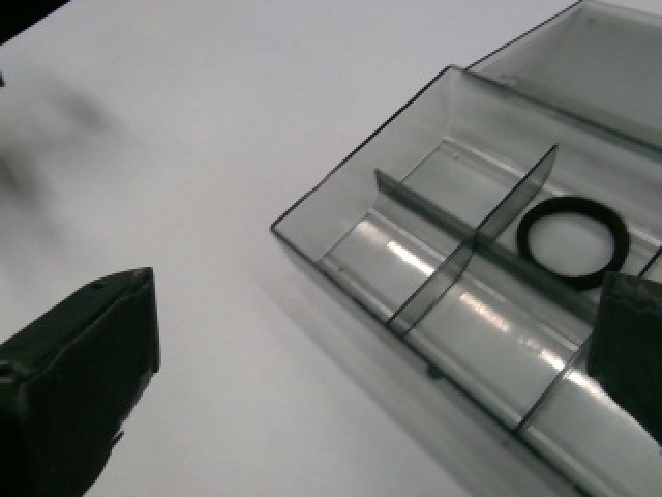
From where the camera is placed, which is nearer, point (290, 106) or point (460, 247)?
point (460, 247)

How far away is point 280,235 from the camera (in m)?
0.190

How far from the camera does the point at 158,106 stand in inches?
13.46

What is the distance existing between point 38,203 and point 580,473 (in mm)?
358

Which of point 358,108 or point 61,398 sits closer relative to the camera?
point 61,398

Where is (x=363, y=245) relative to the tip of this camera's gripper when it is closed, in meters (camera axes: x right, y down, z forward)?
(0.009, -0.008, 0.116)

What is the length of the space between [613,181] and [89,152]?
0.340 metres

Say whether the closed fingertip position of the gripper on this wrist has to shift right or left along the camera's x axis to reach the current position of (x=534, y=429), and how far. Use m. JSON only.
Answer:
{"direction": "right", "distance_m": 0.069}

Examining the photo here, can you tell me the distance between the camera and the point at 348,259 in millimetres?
227

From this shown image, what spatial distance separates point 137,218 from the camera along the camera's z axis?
284 mm

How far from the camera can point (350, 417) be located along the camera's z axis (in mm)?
190

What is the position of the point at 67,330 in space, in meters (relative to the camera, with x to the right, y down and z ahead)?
(-0.038, 0.012, 0.064)

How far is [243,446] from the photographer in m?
0.195

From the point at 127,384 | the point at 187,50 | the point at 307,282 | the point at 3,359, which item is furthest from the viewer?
the point at 187,50

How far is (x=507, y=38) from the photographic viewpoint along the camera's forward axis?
0.279 m

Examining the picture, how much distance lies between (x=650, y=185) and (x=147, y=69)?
364 mm

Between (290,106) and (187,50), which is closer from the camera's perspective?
(290,106)

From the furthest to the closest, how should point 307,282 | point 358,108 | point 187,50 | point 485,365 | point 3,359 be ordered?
point 187,50 → point 358,108 → point 307,282 → point 485,365 → point 3,359

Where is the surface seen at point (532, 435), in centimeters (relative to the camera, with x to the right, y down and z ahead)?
(7.6, 7.0, 16.9)

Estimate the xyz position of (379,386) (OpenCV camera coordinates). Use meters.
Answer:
(0.021, 0.059, 0.193)

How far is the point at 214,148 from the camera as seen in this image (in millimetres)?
300

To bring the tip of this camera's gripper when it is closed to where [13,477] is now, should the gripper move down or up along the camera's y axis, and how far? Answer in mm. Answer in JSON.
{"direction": "down", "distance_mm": 22}

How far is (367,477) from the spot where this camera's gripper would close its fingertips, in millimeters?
105

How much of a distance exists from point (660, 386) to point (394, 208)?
16.8 cm

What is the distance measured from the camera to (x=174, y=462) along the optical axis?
0.199 m

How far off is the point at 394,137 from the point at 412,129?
14mm

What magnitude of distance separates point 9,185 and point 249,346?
0.260 metres
